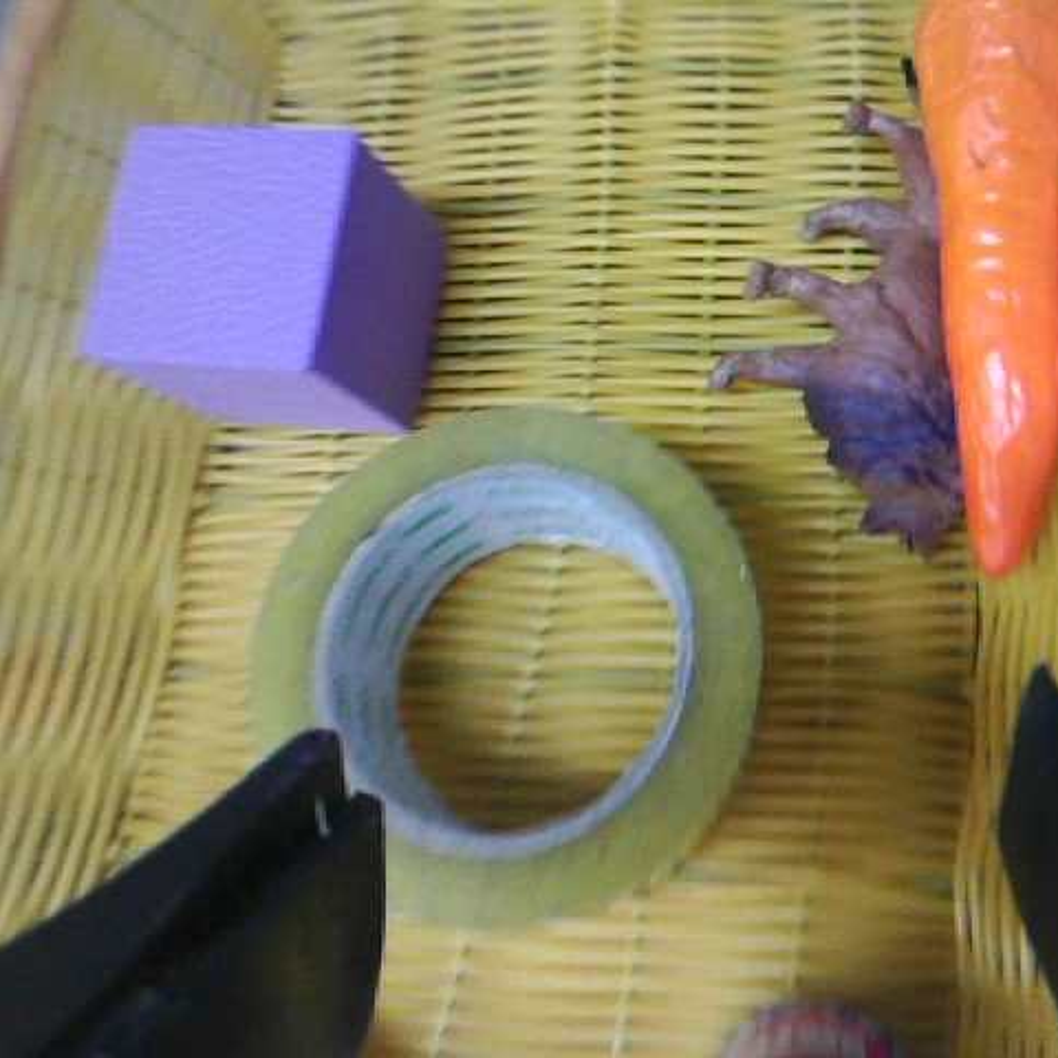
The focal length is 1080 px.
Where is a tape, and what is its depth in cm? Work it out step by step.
Location: (483, 483)
Edges: (362, 467), (677, 858)
Size in the image = √((677 − 362)² + (858 − 467)²) = 502 px
Real size ≈ 11.3 cm
Distance = focal length × real size / size in the image = 1080 × 11.3 / 502 = 24.3 cm
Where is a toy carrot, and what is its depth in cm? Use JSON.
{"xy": [1003, 65], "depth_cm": 24.9}
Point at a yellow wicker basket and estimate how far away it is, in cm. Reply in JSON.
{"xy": [611, 153], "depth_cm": 32.3}
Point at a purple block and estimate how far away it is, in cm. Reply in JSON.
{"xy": [267, 285], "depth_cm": 25.6}
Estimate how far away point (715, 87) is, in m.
0.326
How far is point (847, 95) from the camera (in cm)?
31.7
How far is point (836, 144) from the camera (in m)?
0.314
